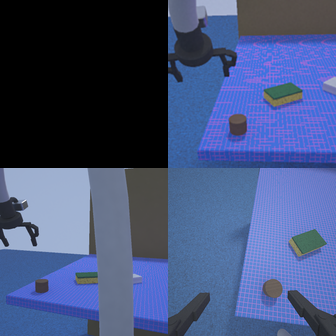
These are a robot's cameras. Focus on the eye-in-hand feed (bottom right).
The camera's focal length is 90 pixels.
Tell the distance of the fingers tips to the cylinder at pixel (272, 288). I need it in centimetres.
12.9
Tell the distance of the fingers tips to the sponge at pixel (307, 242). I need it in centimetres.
26.0
